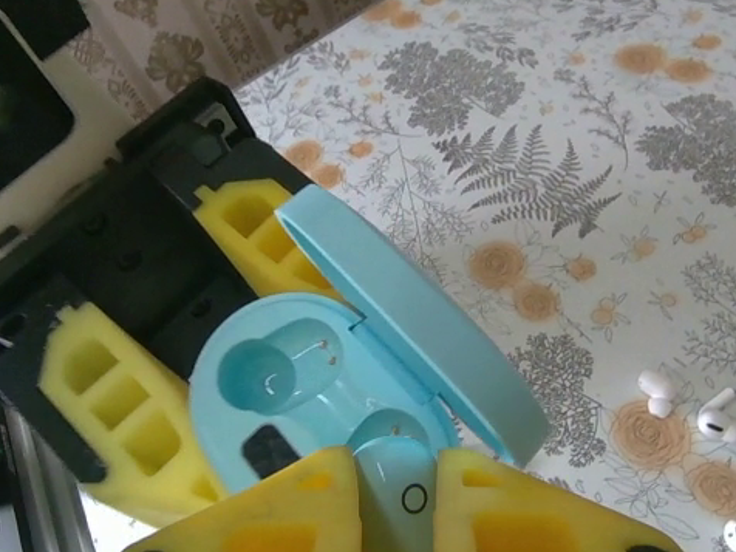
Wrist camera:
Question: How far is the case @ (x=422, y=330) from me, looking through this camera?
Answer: About 82 mm.

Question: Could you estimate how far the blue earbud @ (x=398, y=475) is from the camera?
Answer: About 88 mm.

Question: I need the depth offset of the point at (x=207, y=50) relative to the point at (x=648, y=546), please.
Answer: About 610 mm.

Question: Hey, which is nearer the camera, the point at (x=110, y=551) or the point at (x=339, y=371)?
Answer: The point at (x=339, y=371).

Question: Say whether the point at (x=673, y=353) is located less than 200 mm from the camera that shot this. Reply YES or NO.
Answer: NO.

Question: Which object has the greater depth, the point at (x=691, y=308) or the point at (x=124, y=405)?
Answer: The point at (x=691, y=308).

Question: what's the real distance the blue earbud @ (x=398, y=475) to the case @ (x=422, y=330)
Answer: About 23 mm.

